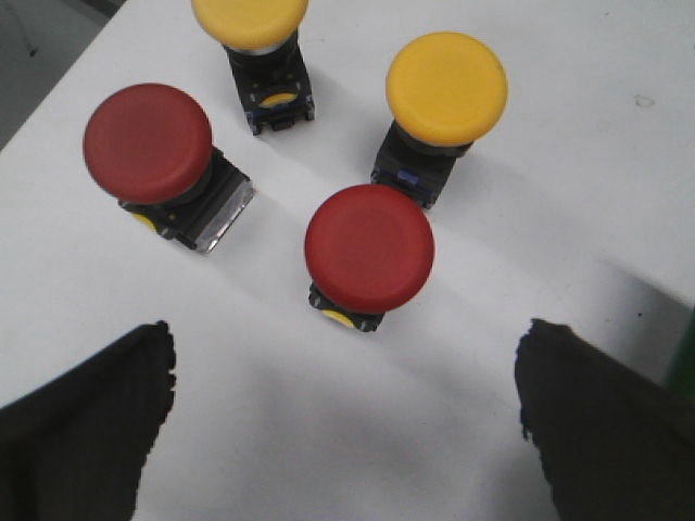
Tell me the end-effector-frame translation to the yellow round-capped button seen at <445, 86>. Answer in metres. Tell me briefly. You'd move 0.031 m right, 0.058 m up and 0.073 m forward.
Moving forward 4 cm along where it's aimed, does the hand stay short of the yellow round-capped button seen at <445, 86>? yes
